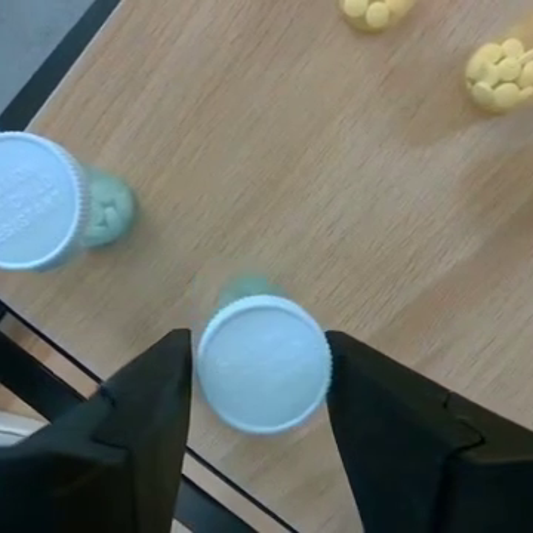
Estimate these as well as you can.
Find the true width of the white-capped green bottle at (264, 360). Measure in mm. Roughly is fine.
27
